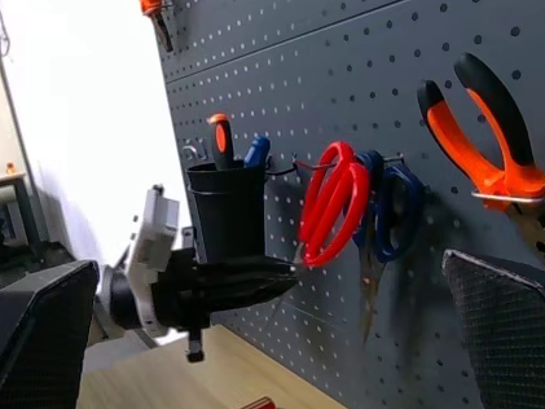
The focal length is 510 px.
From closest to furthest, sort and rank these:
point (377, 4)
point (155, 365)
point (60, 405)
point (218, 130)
point (60, 405) < point (377, 4) < point (218, 130) < point (155, 365)

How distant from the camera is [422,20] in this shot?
0.363 metres

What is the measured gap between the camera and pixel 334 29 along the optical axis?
438 millimetres

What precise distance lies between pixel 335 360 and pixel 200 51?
0.417 m

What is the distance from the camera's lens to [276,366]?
67.6 centimetres

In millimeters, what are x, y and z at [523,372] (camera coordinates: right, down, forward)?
(38, 26, 80)

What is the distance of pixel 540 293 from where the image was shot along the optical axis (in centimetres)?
7.7

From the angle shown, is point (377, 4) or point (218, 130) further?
point (218, 130)

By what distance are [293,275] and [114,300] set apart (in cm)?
14.8

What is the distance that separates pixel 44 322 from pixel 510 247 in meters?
0.306

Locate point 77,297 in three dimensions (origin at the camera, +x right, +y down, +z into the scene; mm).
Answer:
(-35, 17, 88)

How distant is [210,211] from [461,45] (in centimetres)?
26.9

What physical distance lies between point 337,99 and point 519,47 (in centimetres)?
16.8

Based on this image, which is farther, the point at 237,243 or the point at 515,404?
the point at 237,243

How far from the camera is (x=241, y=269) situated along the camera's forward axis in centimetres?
40.8

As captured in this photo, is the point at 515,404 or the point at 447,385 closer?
the point at 515,404

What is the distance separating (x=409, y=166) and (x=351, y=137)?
72mm

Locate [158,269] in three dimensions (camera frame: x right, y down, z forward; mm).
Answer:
(-86, 50, 379)

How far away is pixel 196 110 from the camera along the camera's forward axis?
0.721 metres

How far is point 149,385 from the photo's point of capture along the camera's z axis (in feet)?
2.225

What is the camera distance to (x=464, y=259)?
0.327 ft

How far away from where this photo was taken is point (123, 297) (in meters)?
0.402

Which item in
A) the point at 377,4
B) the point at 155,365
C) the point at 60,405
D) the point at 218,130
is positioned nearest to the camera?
the point at 60,405
